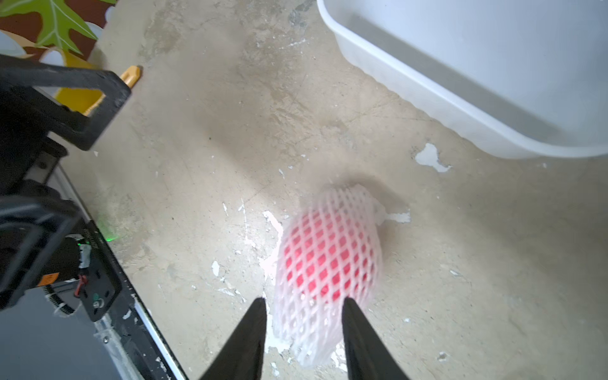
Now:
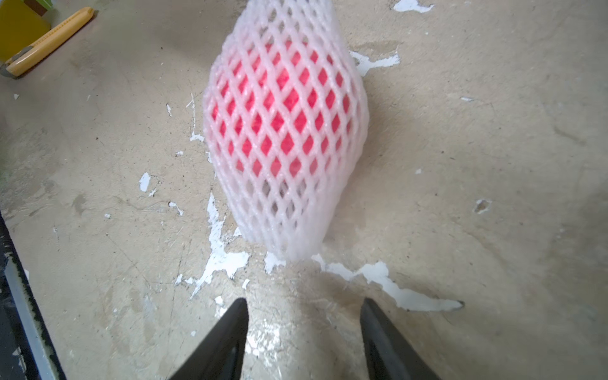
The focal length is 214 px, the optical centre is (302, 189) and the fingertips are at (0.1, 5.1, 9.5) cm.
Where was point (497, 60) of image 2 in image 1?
[488, 244]
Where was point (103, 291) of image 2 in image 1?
[201, 338]
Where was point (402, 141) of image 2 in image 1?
[399, 293]
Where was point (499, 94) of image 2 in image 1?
[479, 276]
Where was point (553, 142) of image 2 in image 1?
[504, 327]
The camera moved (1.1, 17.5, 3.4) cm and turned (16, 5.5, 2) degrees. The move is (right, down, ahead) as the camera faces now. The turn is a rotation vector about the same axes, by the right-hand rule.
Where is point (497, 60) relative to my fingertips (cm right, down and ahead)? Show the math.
Same point in image 1: (488, 244)
Lens distortion: small
Corrected for the turn = (488, 244) rotated by (-16, -5.5, -2) degrees = (475, 300)
Parallax in y = 300 - 60 = 240 px
Pixels from centre = 300 - 189 = 111 px
Depth = (focal length * move down - pixels from centre * move ahead) / parallax = (214 * 17.5 - 111 * 3.4) / 240 = (3745 - 377.4) / 240 = 3367.6 / 240 = 14.0 cm
Right of the camera ≈ 12.8 cm
Down from the camera ≈ -7.9 cm
Offset = (right, down, depth) - fingertips = (12.8, -7.9, 14.0) - (0.1, 5.1, 9.5) = (12.7, -13.0, 4.5) cm
Between the fingers? no
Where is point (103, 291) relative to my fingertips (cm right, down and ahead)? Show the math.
Same point in image 1: (201, 338)
Lens distortion: small, but non-square pixels can throw off triangulation
Depth by eye ≈ 16.7 cm
Right of the camera ≈ -15.6 cm
Down from the camera ≈ 7.5 cm
Offset = (right, down, depth) - fingertips = (-15.6, 7.5, 16.7) - (0.1, 5.1, 9.5) = (-15.7, 2.4, 7.2) cm
Between the fingers? no
